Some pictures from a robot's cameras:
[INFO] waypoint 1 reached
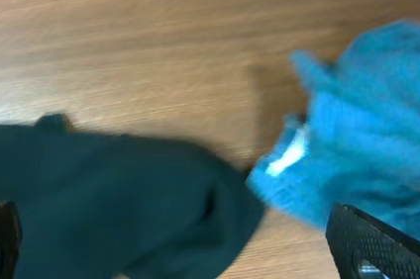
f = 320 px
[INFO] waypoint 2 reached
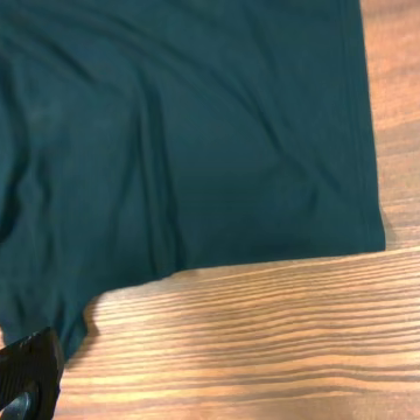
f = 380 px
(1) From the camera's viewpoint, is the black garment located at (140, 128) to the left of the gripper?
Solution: Yes.
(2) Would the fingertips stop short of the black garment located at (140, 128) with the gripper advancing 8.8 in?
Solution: Yes.
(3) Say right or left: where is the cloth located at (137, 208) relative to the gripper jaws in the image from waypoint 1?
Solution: Left.
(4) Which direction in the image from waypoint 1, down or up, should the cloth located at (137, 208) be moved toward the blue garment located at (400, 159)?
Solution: Up.
